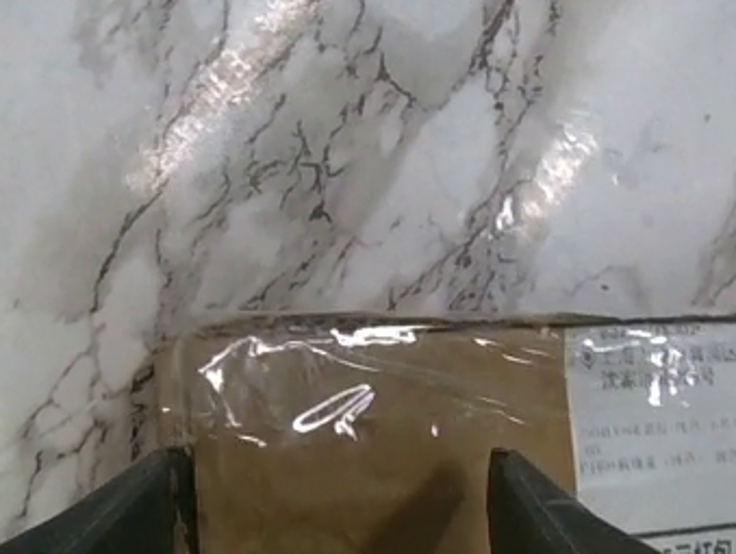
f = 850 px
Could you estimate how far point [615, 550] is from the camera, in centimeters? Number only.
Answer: 9.3
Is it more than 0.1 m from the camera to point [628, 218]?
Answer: Yes.
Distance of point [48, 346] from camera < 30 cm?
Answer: Yes.
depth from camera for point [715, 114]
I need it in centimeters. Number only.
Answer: 27.1
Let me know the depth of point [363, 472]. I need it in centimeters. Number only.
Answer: 15.2
